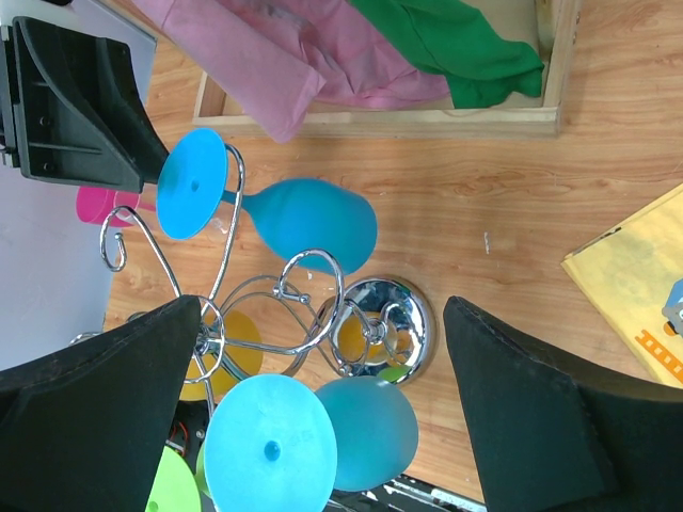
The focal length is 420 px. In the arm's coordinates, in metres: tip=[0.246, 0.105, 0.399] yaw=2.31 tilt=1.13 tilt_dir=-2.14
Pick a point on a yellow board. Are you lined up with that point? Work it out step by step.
Yellow board: pixel (630, 271)
Going straight down, the gripper lands at: (493, 326)
Offset right in the image: about 0.138 m
Offset up in the image: about 0.054 m
Image right, in the arm's axes = (cos(yaw), sin(yaw)) = (cos(2.31), sin(2.31)) = (-0.674, 0.739)
Image up, in the arm's axes = (-sin(yaw), cos(yaw)) = (-0.739, -0.674)
Move = offset right * image right + offset up * image up = 0.138 * (-0.674, 0.739) + 0.054 * (-0.739, -0.674) = (-0.133, 0.066) m
Target = tip + move = (0.246, 0.105) + (-0.133, 0.066) = (0.113, 0.171) m
Distance to move = sqrt((-0.133)^2 + 0.066^2) = 0.148 m
Lined up (within 0.02 m)? 0.148 >= 0.02, so no
